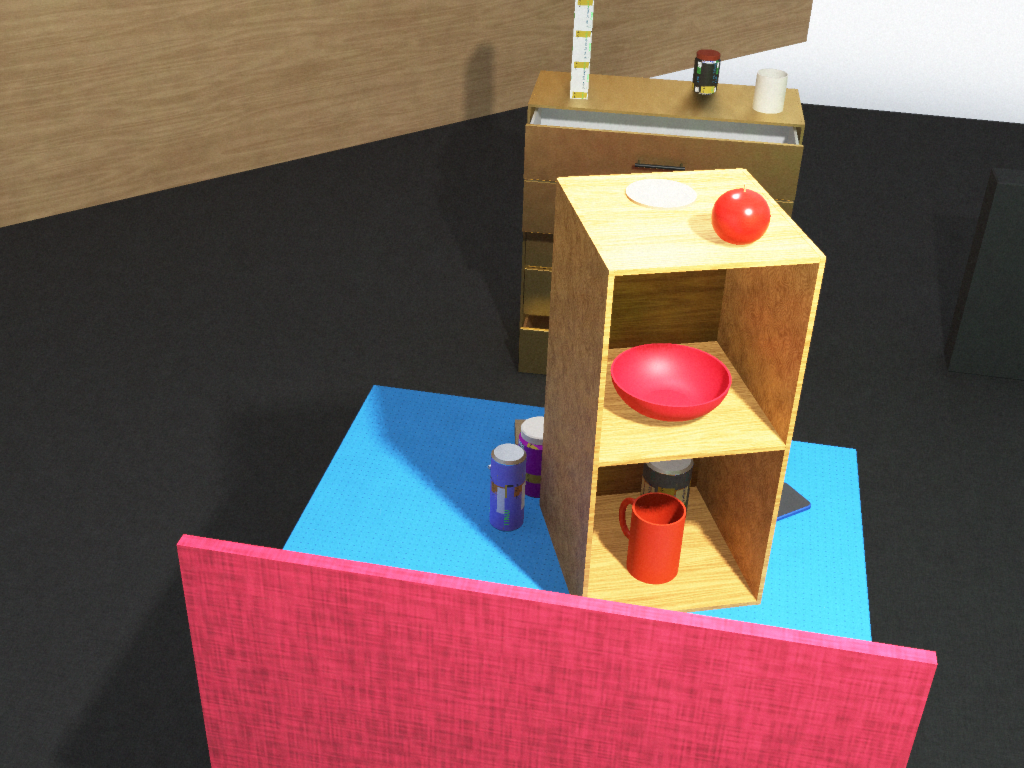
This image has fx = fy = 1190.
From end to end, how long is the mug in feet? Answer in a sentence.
Judging from the image, the mug is about 0.4 ft long.

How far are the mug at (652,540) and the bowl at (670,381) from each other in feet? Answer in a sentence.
Between the mug at (652,540) and the bowl at (670,381), the distance is 0.7 ft.

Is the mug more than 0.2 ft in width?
Yes

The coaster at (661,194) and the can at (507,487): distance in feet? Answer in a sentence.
The straight-line distance between the coaster at (661,194) and the can at (507,487) is 1.7 ft.

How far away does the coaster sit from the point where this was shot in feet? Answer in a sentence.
From the lens, the coaster is about 5.1 ft away.

